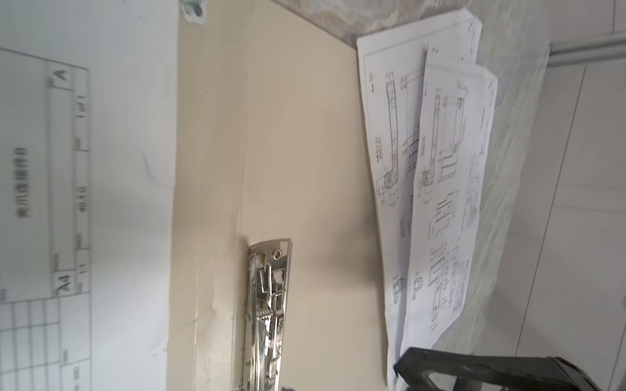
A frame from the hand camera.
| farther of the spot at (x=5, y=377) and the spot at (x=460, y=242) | spot at (x=460, y=242) |
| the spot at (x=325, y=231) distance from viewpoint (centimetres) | 20.3 |
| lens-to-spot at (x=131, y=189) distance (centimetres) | 10.8 |
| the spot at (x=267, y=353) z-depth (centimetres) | 17.3 |
